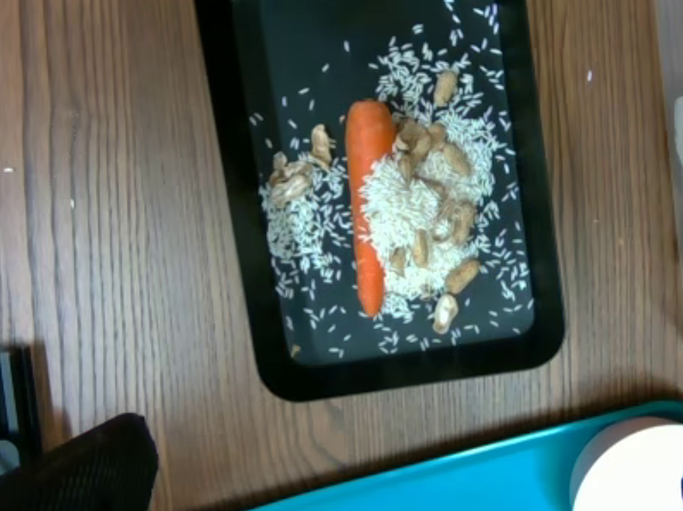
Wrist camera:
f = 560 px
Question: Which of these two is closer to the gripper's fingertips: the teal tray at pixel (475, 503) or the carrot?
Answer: carrot

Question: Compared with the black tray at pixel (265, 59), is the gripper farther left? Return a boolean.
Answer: false

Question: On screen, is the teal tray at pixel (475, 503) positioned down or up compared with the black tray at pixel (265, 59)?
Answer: down

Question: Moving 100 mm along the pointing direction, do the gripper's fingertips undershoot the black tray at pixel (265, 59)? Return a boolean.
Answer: true

